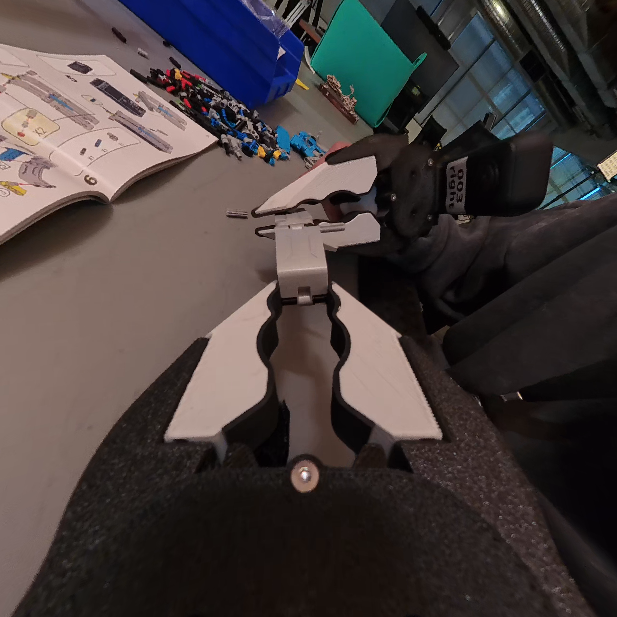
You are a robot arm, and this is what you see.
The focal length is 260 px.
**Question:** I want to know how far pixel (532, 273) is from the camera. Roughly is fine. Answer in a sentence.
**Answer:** Pixel (532, 273) appears at a camera distance of 29 cm.

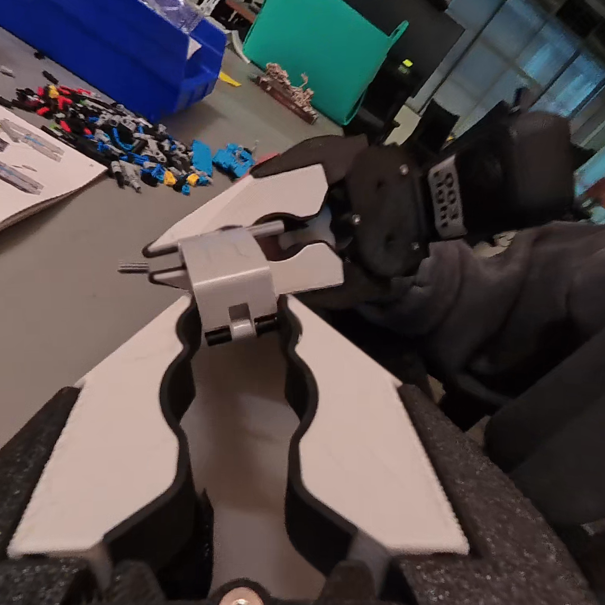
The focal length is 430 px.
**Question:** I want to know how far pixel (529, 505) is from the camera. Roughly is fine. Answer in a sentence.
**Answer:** Pixel (529, 505) appears at a camera distance of 7 cm.

